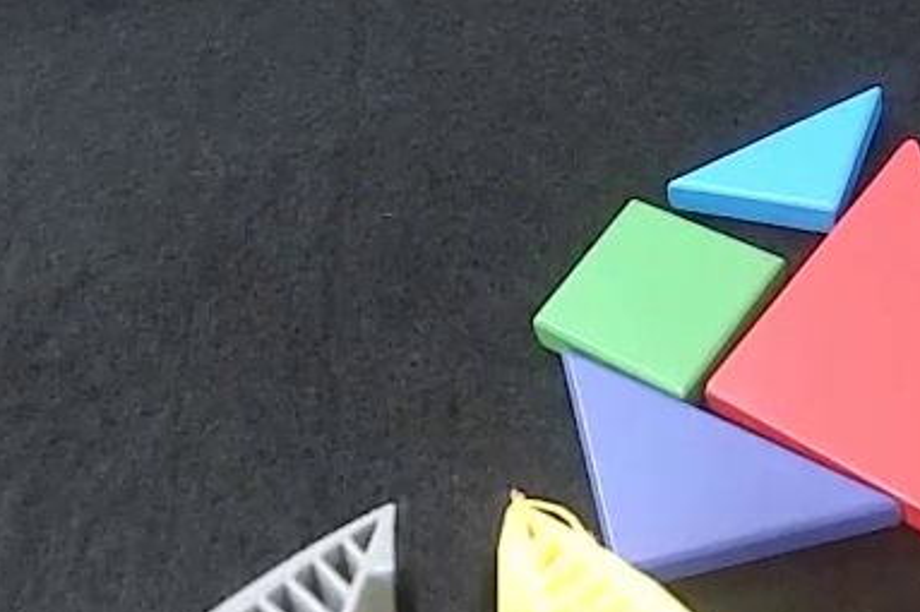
> When you look at this picture and think about how far things are from the camera, which would you say is nearer, the blue triangle at (781, 171) or the red triangle at (901, 373)? Tell me briefly.
Should be the red triangle.
> Can you tell how far the green square is from the camera? Tell me briefly.
That's 0.21 m.
> the green square how wide
Tell me briefly.
Around 0.03 m, I'd say.
